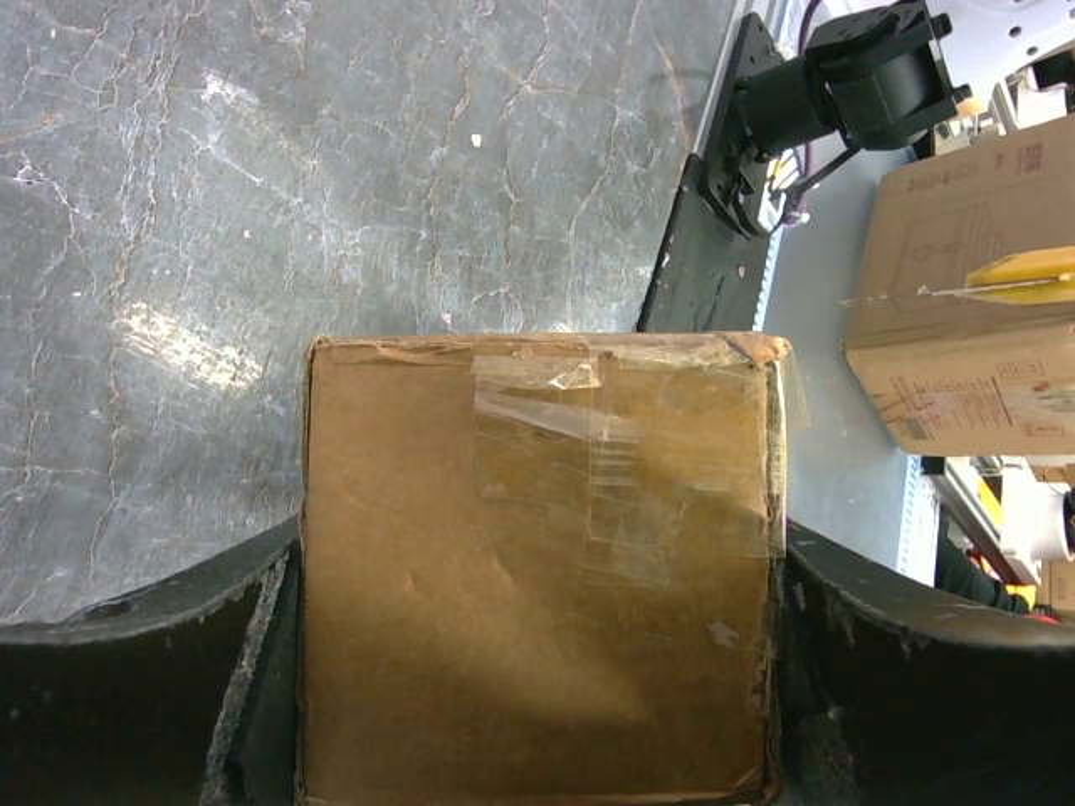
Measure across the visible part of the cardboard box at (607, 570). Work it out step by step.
Real span ~ 6.8 cm
Edge pixels: (306, 570), (773, 570)
Apparent span = 773 - 306 = 467 px
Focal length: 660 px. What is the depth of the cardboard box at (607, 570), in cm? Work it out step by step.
Depth = focal length * real span / apparent span = 660 * 6.8 / 467 = 9.6 cm
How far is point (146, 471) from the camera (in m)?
0.226
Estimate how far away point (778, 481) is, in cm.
9.6
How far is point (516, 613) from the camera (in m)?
0.094
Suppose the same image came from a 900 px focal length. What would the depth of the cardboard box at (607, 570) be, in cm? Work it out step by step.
Depth = focal length * real span / apparent span = 900 * 6.8 / 467 = 13.1 cm
